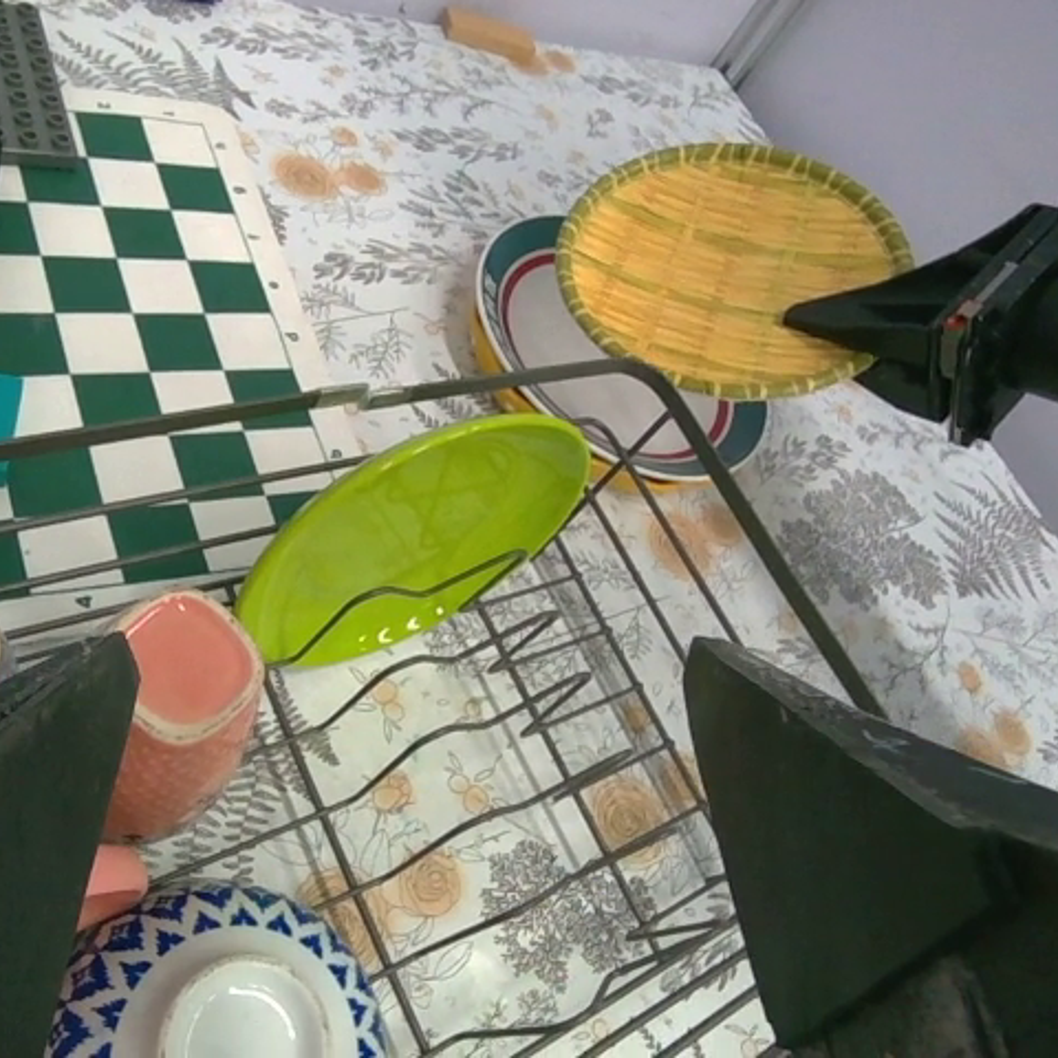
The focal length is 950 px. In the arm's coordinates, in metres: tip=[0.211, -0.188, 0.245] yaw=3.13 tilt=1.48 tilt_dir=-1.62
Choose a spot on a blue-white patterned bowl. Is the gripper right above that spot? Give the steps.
Blue-white patterned bowl: pixel (214, 975)
Going straight down, the gripper lands at: (182, 903)
Error right in the image ≈ 0.008 m
Error up in the image ≈ -0.023 m
Image right, in the arm's axes = (cos(yaw), sin(yaw)) = (cos(3.13), sin(3.13)) = (-1.000, 0.012)
Image up, in the arm's axes = (-sin(yaw), cos(yaw)) = (-0.012, -1.000)
Move = error right · image right + error up · image up = 0.008 · (-1.000, 0.012) + (-0.023) · (-0.012, -1.000) = (-0.008, 0.023) m
New position = tip + move = (0.211, -0.188) + (-0.008, 0.023) = (0.203, -0.165) m
Distance to move = √((-0.008)² + 0.023²) = 0.024 m
Lined up (within 0.02 m)? 0.024 ≥ 0.02, so no
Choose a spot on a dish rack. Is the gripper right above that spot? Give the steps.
Dish rack: pixel (602, 968)
Going straight down, the gripper lands at: (182, 903)
Error right in the image ≈ 0.186 m
Error up in the image ≈ 0.003 m
Image right, in the arm's axes = (cos(yaw), sin(yaw)) = (cos(3.13), sin(3.13)) = (-1.000, 0.012)
Image up, in the arm's axes = (-sin(yaw), cos(yaw)) = (-0.012, -1.000)
Move = error right · image right + error up · image up = 0.186 · (-1.000, 0.012) + 0.003 · (-0.012, -1.000) = (-0.186, -0.001) m
New position = tip + move = (0.211, -0.188) + (-0.186, -0.001) = (0.025, -0.189) m
Distance to move = √((-0.186)² + (-0.001)²) = 0.186 m
Lined up (within 0.02 m)? 0.186 ≥ 0.02, so no
